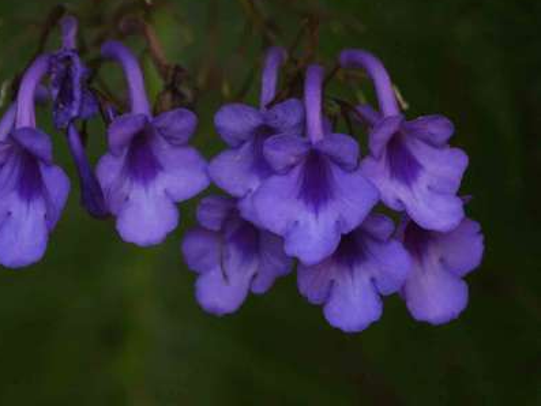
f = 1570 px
For the trumpet-shaped flower at (147, 161), the width is 0.02 metres.
The length of the trumpet-shaped flower at (147, 161) is about 0.04 metres.
The picture puts the trumpet-shaped flower at (147, 161) at a depth of 0.29 metres.
